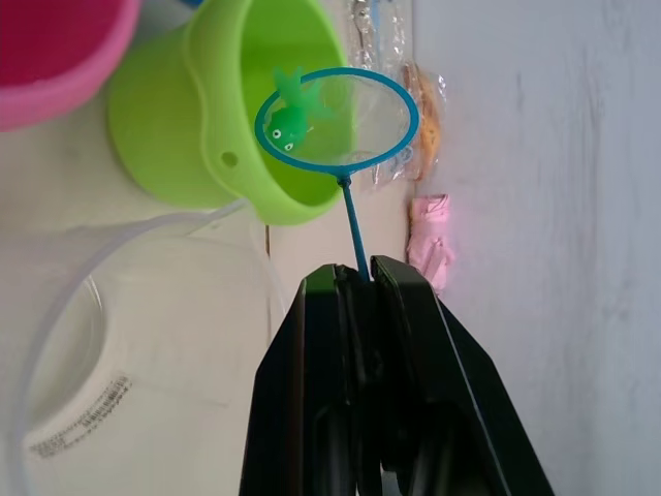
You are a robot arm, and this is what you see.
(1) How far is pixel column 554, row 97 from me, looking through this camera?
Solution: 22.8 inches
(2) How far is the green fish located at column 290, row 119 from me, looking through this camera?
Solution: 7.3 inches
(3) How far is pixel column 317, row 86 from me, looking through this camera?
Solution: 7.6 inches
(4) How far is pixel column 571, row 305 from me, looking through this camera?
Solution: 23.6 inches
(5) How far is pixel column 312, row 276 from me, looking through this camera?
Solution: 3.3 inches
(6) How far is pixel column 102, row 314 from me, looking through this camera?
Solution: 8.0 inches
